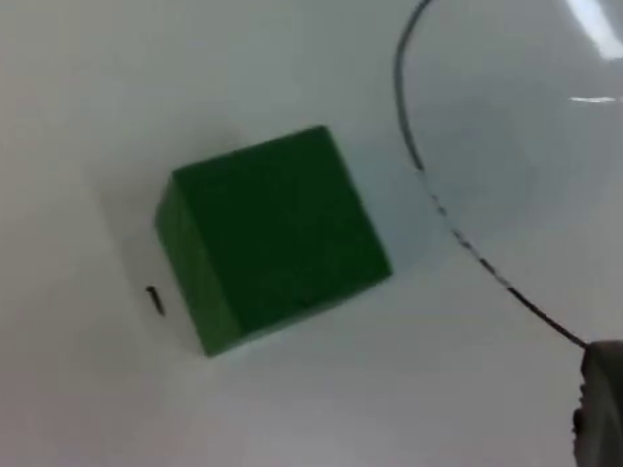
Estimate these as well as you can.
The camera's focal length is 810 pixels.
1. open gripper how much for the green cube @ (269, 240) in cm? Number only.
6.3
